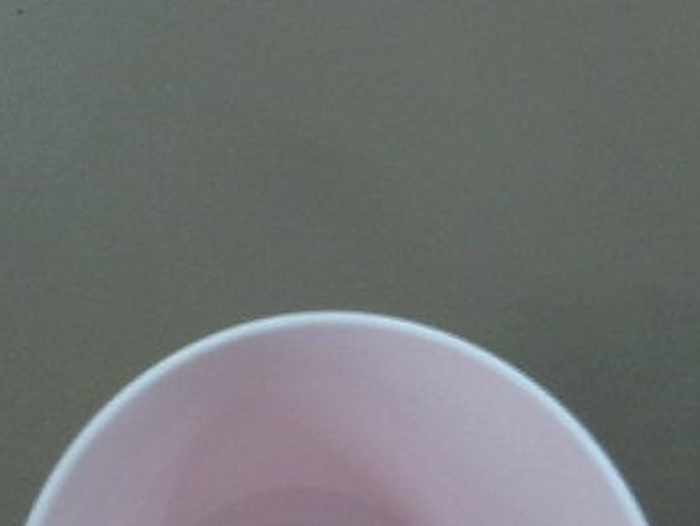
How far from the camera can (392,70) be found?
24.5 centimetres

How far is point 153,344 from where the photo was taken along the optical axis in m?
0.204

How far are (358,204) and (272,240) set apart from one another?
2.3 centimetres

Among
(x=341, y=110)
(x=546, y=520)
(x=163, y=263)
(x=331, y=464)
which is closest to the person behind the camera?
(x=546, y=520)

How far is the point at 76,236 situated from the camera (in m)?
0.213

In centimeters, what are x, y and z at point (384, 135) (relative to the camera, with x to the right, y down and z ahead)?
(0.8, -3.2, 23.5)

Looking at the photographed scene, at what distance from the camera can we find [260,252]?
0.711 feet

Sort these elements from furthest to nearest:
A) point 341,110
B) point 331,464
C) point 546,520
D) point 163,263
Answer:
point 341,110
point 163,263
point 331,464
point 546,520

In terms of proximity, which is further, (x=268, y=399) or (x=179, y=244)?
(x=179, y=244)

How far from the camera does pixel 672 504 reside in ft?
0.667

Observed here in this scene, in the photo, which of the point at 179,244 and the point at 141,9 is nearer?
the point at 179,244

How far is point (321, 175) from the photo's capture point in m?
0.228

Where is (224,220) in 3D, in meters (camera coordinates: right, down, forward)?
(-0.029, -0.010, 0.219)

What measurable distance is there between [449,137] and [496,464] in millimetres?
115

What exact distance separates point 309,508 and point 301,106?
10.1 cm

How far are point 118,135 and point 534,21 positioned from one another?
0.379 ft

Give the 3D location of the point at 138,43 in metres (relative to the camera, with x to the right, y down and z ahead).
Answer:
(-0.054, -0.056, 0.239)

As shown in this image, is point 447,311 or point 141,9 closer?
point 447,311

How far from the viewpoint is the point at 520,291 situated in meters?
0.221

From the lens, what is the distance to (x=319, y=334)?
129mm

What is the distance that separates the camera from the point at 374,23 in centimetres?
25.1

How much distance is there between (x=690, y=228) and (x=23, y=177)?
161 millimetres

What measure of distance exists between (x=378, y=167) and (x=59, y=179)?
2.99 inches
